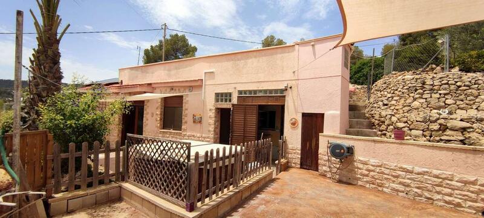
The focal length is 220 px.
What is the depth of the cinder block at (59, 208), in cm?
431.6
